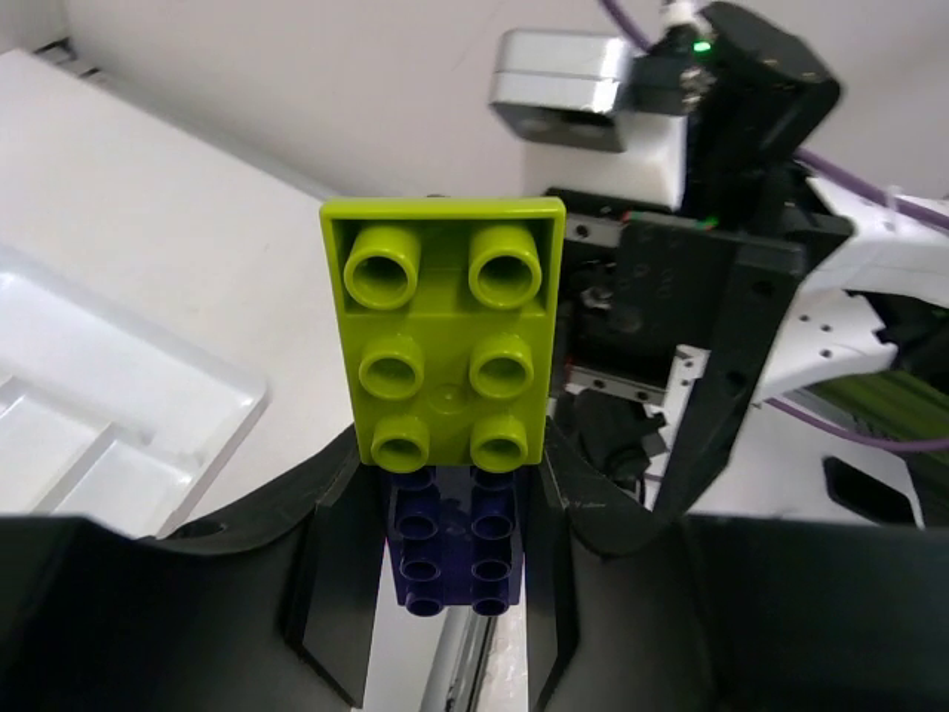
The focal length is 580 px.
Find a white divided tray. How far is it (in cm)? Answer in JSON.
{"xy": [123, 419], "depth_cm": 48.5}
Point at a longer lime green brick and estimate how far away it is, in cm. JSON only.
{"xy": [442, 281], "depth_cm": 8.9}
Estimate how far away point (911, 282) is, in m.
0.373
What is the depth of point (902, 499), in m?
0.843
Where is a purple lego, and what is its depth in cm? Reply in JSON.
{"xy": [455, 518], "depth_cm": 12.1}
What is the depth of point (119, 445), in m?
0.471
